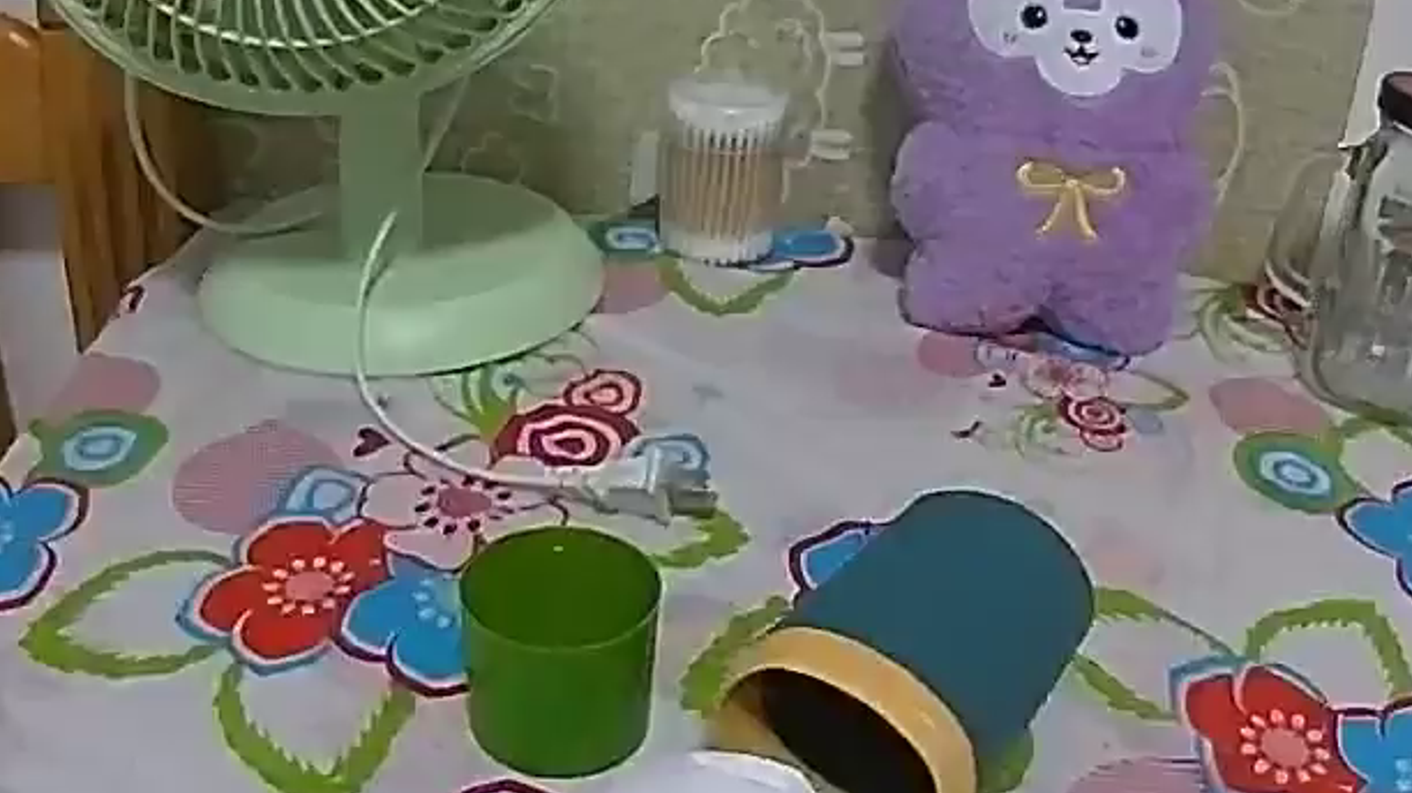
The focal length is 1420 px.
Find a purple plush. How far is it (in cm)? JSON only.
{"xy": [1053, 28], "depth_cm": 55.5}
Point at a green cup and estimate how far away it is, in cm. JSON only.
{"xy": [552, 609], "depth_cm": 38.0}
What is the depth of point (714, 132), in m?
0.610
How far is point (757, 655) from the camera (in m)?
0.341
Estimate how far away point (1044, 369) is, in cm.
58.7
